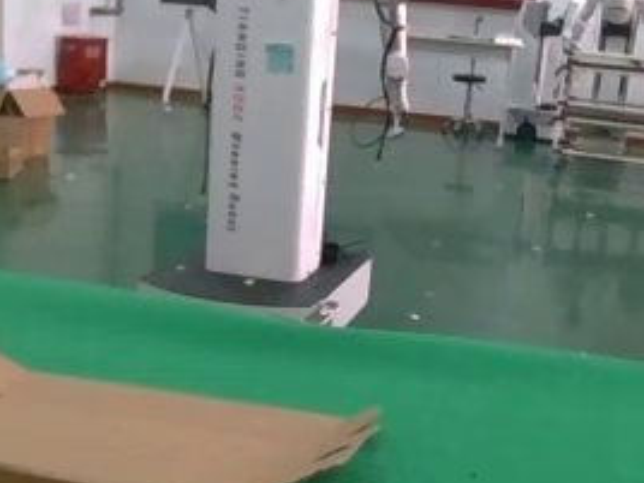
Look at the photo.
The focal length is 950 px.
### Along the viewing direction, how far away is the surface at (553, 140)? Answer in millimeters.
6138

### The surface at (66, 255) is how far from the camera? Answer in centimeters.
385.1

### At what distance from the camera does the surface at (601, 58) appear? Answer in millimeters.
5741

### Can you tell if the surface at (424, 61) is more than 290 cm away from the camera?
Yes.

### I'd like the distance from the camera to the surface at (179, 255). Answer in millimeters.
3879

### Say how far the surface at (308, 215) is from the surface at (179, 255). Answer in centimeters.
132.1

